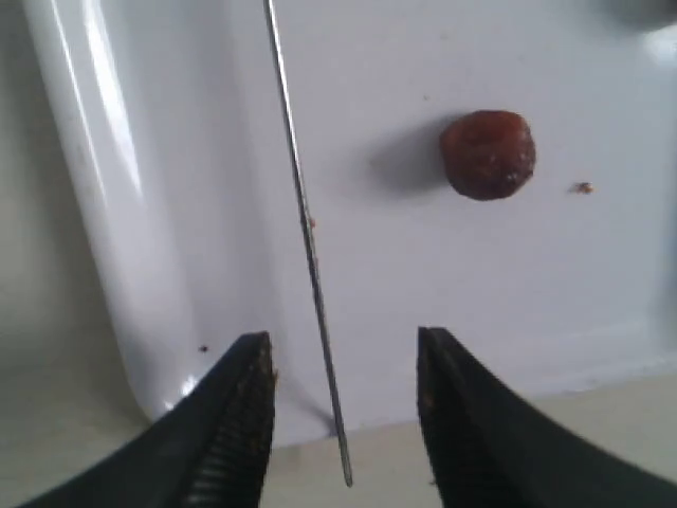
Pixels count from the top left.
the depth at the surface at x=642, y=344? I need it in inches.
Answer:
6.9in
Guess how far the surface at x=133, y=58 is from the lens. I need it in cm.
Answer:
12.8cm
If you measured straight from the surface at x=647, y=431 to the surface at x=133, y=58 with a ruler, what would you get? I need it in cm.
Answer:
20.8cm
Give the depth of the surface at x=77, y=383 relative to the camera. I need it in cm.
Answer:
15.4cm
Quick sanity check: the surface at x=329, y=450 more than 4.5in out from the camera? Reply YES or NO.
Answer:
YES
